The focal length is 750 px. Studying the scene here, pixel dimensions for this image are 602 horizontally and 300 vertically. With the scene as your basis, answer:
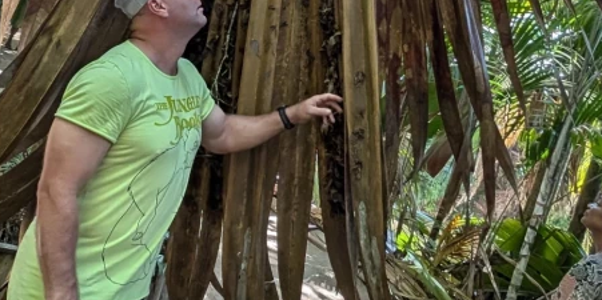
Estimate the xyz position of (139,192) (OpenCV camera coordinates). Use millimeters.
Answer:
(-322, 84, 1513)

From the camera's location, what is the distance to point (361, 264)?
1.61 meters

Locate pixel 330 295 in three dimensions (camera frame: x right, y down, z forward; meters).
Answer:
(0.17, 0.82, 4.32)

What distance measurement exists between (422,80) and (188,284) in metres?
0.70

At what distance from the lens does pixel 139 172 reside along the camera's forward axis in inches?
59.1

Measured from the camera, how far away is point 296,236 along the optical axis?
1.61 meters

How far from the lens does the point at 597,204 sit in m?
2.67

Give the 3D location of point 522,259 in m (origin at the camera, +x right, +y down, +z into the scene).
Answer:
(1.21, 0.59, 4.15)

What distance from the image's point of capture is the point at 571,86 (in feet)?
12.7

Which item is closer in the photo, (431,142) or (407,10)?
(407,10)

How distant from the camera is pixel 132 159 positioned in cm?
149

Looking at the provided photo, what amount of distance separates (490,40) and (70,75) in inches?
136

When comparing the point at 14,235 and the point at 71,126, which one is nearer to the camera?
the point at 71,126

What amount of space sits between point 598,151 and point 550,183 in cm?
51

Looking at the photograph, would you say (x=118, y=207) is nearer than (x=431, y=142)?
Yes

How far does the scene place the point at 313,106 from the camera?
158 centimetres

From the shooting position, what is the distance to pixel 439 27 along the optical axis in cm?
160

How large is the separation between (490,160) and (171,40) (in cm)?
76

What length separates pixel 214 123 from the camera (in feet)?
5.42

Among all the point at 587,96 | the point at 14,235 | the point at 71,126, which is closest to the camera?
the point at 71,126

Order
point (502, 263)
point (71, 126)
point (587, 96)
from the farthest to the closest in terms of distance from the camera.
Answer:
1. point (502, 263)
2. point (587, 96)
3. point (71, 126)

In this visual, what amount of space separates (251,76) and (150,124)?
0.86ft

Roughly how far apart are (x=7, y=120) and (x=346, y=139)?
25.1 inches
